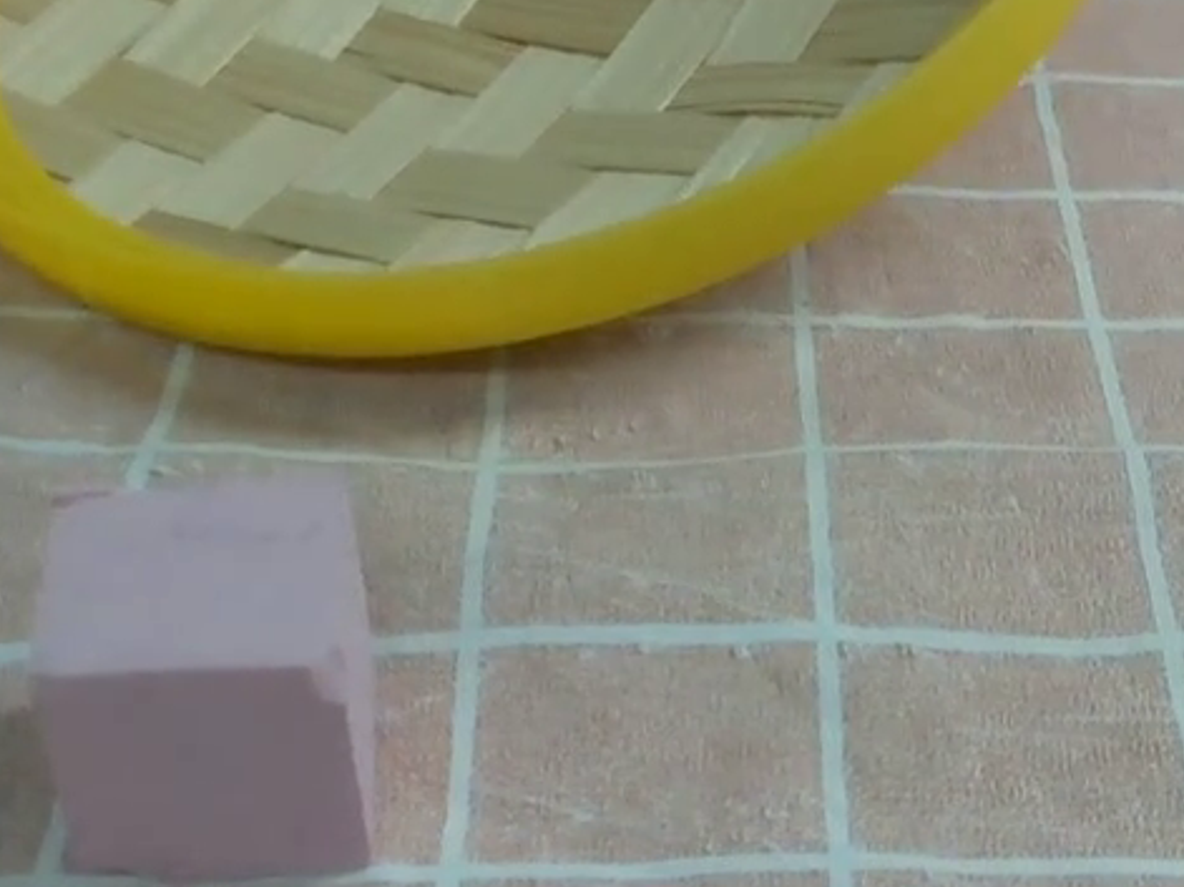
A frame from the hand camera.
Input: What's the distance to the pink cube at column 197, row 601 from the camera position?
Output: 10.4 inches
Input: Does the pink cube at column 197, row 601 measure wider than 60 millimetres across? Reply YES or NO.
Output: NO
